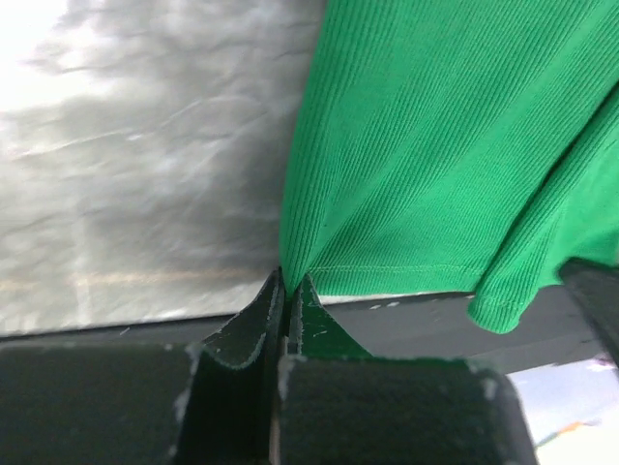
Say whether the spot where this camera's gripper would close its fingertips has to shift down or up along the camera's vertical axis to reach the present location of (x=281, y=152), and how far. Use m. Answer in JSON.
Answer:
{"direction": "up", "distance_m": 0.043}

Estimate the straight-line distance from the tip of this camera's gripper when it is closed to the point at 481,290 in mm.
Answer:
99

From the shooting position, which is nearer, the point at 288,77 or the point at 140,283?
the point at 288,77

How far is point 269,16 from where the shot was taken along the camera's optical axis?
0.092 m

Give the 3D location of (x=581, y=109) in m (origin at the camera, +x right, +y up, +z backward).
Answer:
(0.102, 0.046, -0.139)

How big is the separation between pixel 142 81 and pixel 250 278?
0.083 m

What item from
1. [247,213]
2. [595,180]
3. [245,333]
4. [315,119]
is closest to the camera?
[245,333]

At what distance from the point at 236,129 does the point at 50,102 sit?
0.148 feet

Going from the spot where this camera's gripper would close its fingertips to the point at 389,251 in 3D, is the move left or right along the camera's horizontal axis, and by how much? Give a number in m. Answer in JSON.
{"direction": "right", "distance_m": 0.040}

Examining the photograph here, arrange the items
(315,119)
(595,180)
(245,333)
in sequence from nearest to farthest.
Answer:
(245,333)
(315,119)
(595,180)

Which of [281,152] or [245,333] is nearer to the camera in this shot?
[245,333]

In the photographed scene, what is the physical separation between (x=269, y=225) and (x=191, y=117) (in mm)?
48

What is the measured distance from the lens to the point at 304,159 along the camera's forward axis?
0.116m

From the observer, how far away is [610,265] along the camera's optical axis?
20.5cm

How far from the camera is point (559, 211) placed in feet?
0.528

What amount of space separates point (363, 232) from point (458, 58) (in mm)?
66

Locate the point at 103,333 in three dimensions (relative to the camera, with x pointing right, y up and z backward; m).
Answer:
(-0.081, -0.039, -0.148)

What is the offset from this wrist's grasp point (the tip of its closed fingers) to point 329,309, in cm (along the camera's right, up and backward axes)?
(1.6, -1.8, -3.4)

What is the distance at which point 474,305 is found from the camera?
19.0 cm

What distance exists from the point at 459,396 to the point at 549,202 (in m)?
0.156

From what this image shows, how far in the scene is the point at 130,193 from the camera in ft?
0.367

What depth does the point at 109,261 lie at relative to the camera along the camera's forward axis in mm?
126

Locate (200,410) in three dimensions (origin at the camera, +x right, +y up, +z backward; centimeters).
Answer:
(-1.1, -1.8, -4.0)

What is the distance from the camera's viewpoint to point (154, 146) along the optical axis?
105mm

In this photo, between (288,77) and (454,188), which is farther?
(454,188)

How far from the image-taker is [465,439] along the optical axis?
29 mm

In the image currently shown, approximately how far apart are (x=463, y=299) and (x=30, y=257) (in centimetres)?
20.6
